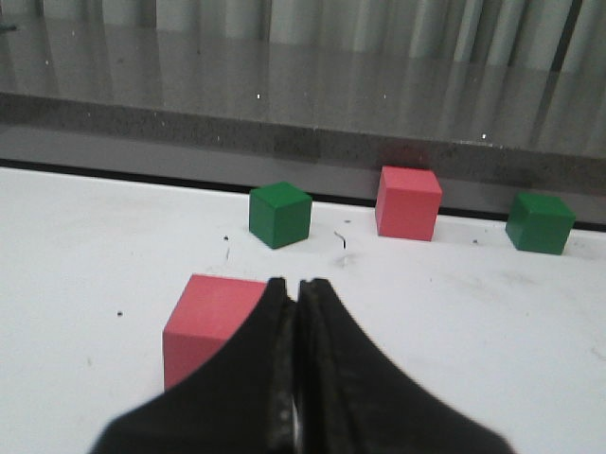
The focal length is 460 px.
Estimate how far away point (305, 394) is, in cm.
9.9
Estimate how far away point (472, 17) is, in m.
1.073
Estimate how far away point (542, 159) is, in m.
0.543
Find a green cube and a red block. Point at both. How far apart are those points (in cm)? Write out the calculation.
Green cube: pixel (278, 207), depth: about 46.2 cm
Red block: pixel (409, 198), depth: about 50.0 cm
Offset in the image plane: about 13.9 cm
Depth offset = 50.0 - 46.2 = 3.8 cm
Straight-line distance = sqrt(offset in the image plane^2 + depth offset^2) = sqrt(13.9^2 + 3.8^2) = 14.4 cm
